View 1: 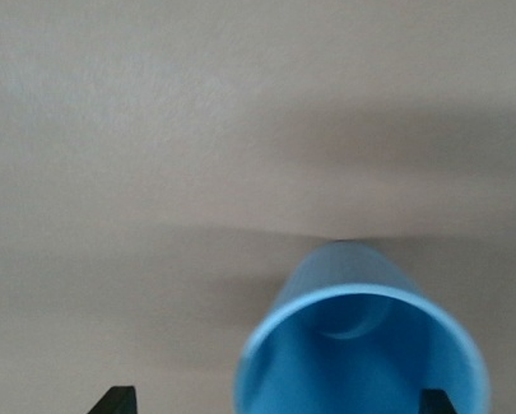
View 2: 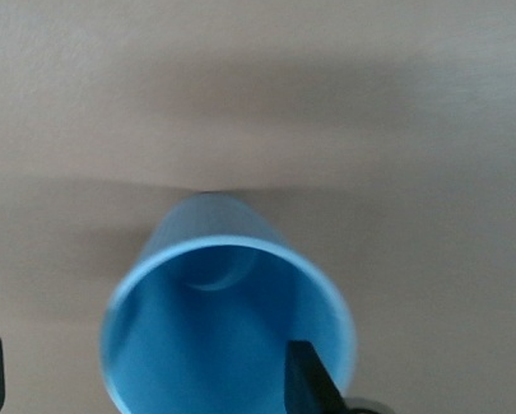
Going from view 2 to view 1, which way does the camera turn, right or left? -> left
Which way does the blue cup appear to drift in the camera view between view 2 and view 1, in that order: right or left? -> right
